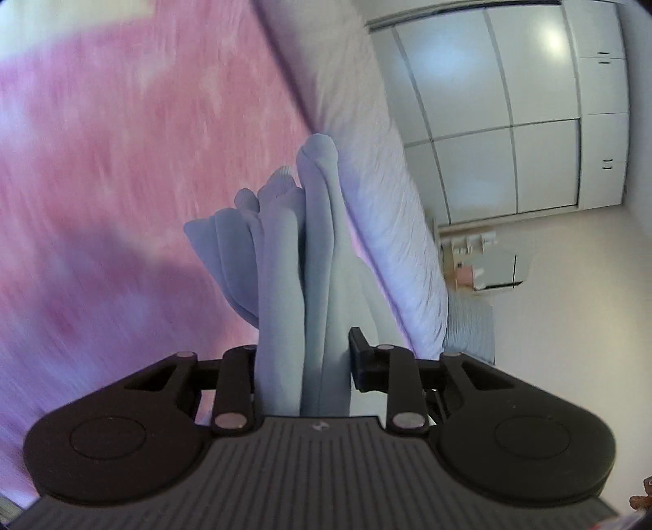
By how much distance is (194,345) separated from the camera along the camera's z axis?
1.049 ft

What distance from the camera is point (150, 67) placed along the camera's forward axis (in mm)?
274

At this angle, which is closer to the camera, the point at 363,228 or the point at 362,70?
the point at 362,70

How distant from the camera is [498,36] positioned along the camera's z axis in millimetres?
1284

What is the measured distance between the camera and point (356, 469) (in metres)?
0.046

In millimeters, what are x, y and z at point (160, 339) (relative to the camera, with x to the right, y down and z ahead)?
(-168, 82, 276)

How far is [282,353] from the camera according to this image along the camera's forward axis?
0.092 metres

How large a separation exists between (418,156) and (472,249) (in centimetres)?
86.8

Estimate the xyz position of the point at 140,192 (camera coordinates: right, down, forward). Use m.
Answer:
(-0.192, -0.073, 0.273)

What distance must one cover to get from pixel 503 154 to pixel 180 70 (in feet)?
7.587

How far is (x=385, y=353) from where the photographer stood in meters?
0.101

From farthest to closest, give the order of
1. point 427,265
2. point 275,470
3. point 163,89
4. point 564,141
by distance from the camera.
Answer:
point 564,141 → point 427,265 → point 163,89 → point 275,470

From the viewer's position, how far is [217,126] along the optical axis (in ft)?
1.310

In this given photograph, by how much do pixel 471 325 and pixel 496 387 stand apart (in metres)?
1.687

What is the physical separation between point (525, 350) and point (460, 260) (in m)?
0.913

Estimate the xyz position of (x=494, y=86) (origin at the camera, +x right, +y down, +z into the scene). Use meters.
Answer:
(1.195, -1.201, 1.550)

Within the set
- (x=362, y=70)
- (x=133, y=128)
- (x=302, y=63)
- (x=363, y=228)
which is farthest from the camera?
(x=363, y=228)

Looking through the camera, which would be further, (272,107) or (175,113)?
(272,107)

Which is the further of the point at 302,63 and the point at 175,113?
the point at 302,63

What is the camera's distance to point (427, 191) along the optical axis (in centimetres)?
232.5

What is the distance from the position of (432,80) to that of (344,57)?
4.714ft

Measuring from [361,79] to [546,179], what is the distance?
212.9cm

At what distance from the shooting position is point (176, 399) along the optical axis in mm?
66
